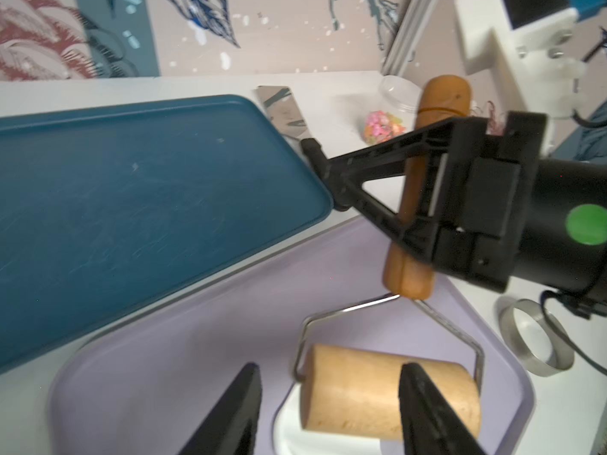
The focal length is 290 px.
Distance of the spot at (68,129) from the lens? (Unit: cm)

37.0 cm

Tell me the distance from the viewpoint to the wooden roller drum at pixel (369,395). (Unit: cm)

14.4 cm

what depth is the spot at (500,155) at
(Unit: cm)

10.0 cm

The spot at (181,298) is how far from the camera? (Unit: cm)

28.8 cm

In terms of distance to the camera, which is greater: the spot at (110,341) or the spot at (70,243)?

the spot at (70,243)

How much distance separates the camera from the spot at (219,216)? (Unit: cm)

34.7 cm

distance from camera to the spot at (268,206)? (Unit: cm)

37.2 cm

